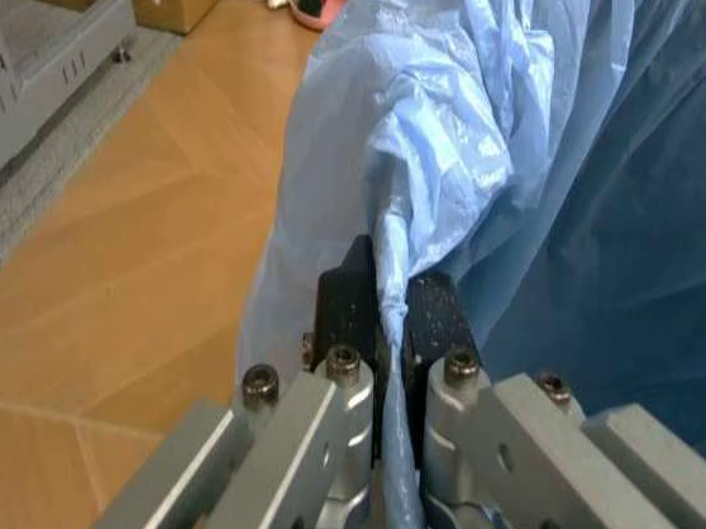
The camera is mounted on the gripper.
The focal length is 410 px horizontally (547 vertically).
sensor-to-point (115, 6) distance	36.4 inches
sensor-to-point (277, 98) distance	38.5 inches
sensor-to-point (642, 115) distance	7.3 inches
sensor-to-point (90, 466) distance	18.0 inches
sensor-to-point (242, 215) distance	28.6 inches
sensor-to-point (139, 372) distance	20.9 inches
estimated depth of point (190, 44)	42.5 inches
